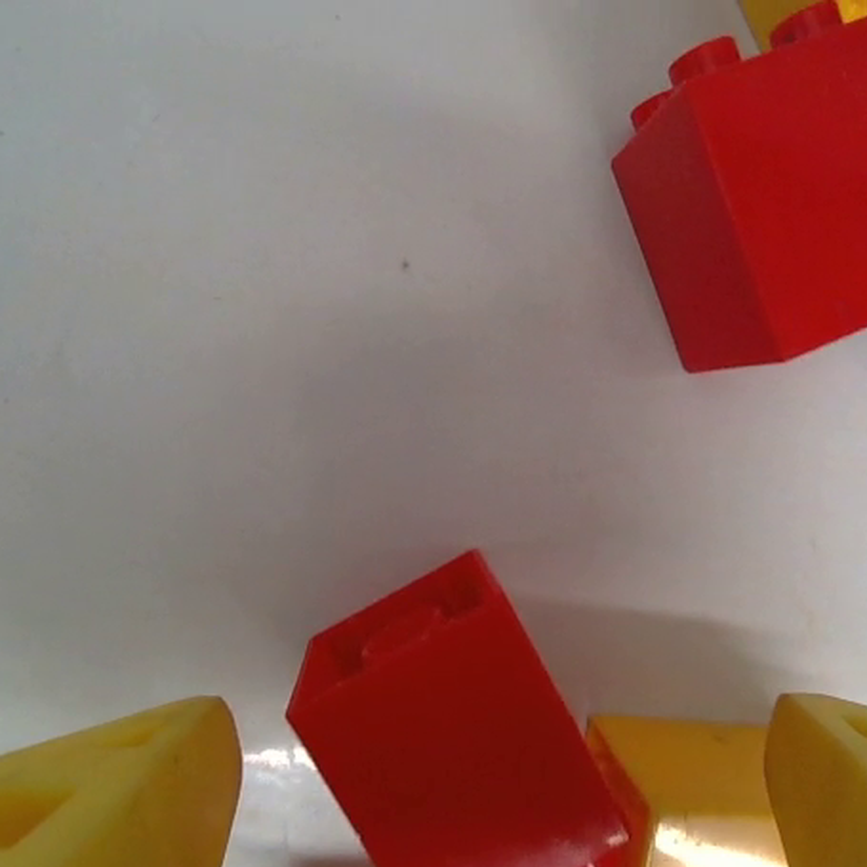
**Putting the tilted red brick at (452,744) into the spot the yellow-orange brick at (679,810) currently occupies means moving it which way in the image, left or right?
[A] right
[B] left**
[A]

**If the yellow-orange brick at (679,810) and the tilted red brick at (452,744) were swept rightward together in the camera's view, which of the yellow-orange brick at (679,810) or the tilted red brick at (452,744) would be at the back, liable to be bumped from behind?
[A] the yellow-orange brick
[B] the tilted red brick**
[B]

